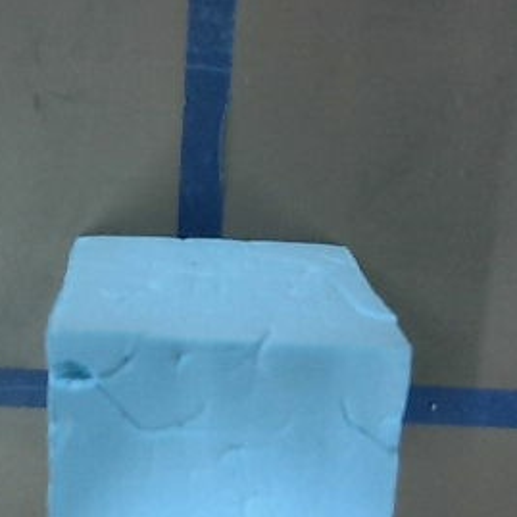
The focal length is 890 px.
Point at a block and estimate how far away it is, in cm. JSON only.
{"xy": [229, 375], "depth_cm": 14.5}
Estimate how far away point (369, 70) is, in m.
0.190
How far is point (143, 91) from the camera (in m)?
0.192
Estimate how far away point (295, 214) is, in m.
0.199
